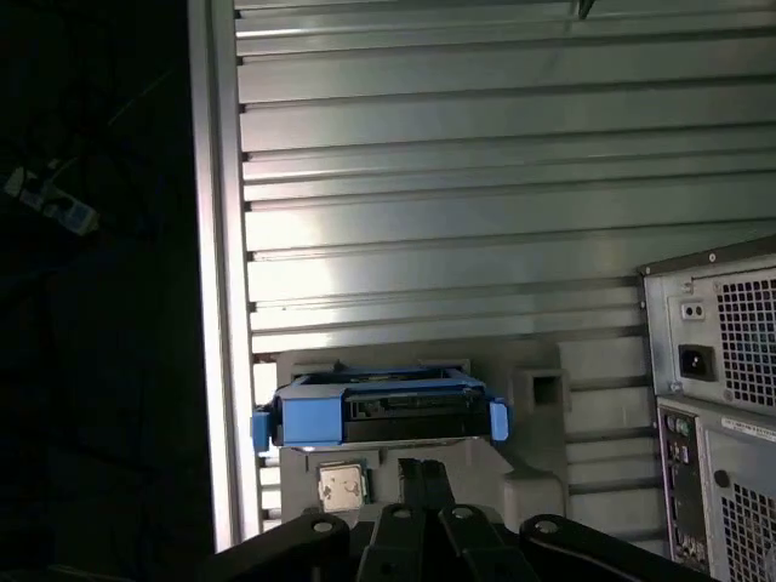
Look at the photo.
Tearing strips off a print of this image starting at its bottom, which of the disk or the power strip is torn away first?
The disk

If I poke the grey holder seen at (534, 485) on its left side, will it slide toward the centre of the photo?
No

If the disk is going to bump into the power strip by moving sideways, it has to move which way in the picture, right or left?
Left

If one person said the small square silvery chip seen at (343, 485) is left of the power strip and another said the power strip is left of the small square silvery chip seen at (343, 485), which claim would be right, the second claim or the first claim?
The second claim

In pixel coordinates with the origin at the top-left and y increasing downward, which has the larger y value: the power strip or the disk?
The disk

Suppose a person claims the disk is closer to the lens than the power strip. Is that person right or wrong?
Right

